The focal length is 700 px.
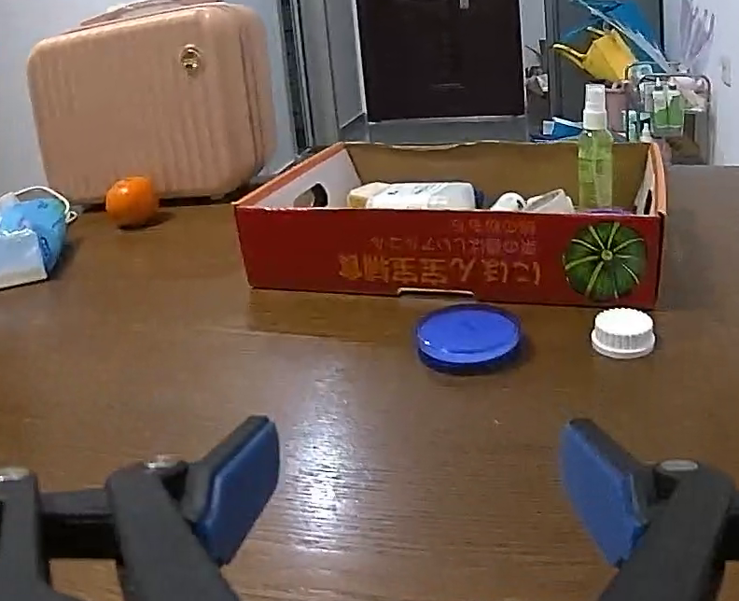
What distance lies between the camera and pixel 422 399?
401 millimetres

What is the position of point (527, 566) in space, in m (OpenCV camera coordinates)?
(0.065, 0.113, 0.274)

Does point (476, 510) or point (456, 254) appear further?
point (456, 254)

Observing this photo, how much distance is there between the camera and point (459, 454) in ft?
1.154

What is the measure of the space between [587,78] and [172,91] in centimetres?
267.9

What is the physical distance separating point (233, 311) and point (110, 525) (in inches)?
17.94

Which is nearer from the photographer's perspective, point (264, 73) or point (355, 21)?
point (264, 73)

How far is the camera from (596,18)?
2754mm

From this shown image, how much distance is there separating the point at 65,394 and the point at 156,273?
8.20 inches

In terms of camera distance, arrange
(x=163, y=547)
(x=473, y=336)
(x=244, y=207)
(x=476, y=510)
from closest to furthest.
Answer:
(x=163, y=547) < (x=476, y=510) < (x=473, y=336) < (x=244, y=207)

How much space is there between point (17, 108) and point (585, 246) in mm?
3594

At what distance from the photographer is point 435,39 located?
477.9 centimetres

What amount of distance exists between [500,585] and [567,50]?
290.4cm

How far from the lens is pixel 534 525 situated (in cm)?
29.6

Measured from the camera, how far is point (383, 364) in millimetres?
445

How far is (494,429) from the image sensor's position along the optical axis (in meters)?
0.368

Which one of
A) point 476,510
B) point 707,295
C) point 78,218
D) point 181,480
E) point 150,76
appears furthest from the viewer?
point 78,218

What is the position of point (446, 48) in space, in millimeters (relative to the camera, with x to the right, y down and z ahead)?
(543, -1826, 4787)

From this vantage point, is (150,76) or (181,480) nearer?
(181,480)

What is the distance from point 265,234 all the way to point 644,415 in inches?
12.65

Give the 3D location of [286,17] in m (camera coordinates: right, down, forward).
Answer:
(-0.510, -1.669, 3.869)

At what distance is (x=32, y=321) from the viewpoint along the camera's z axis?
22.41 inches

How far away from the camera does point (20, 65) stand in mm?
3155
